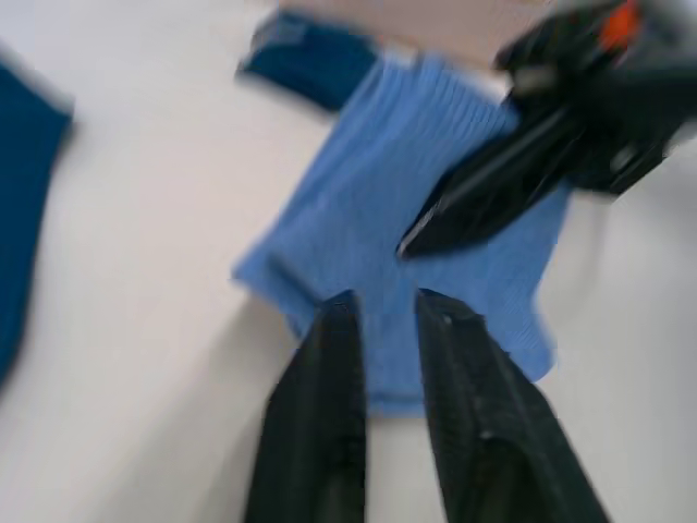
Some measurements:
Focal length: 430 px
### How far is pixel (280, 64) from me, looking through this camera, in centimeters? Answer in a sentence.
From where the picture was taken, pixel (280, 64) is about 30.7 cm away.

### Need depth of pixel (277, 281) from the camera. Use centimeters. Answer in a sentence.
Seen from the camera, pixel (277, 281) lies at a depth of 11.6 cm.

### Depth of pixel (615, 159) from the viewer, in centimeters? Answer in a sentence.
The z-distance from the camera to pixel (615, 159) is 14.0 cm.

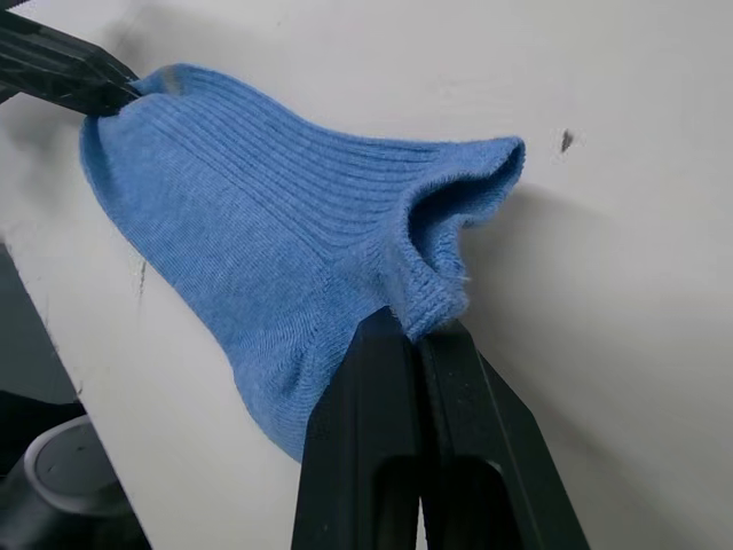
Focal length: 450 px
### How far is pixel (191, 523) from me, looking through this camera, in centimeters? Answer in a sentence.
From where the picture was taken, pixel (191, 523) is about 12.2 cm away.

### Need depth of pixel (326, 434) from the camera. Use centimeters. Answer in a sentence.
Seen from the camera, pixel (326, 434) lies at a depth of 6.3 cm.

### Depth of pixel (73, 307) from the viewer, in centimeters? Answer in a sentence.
The z-distance from the camera to pixel (73, 307) is 17.5 cm.

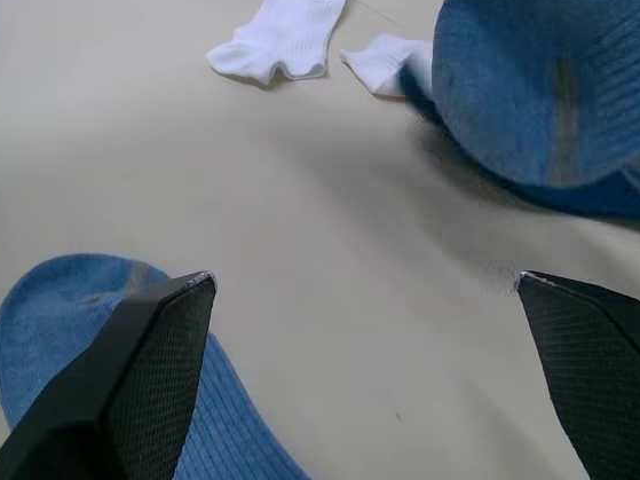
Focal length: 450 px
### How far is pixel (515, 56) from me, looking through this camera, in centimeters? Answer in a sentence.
From where the picture was taken, pixel (515, 56) is about 15.8 cm away.

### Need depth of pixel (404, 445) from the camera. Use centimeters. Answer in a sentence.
Seen from the camera, pixel (404, 445) lies at a depth of 16.5 cm.

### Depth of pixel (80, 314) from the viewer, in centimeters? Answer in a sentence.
The z-distance from the camera to pixel (80, 314) is 20.1 cm.

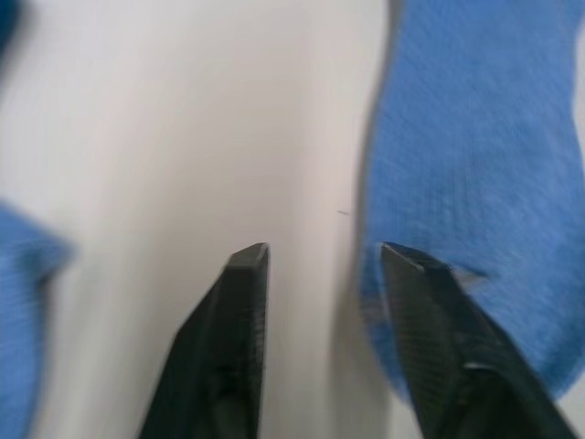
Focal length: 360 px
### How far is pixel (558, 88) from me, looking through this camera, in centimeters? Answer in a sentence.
From where the picture was taken, pixel (558, 88) is about 13.4 cm away.

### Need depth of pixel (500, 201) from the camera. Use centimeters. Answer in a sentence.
Seen from the camera, pixel (500, 201) lies at a depth of 11.3 cm.

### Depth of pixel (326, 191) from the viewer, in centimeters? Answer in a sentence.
The z-distance from the camera to pixel (326, 191) is 12.8 cm.

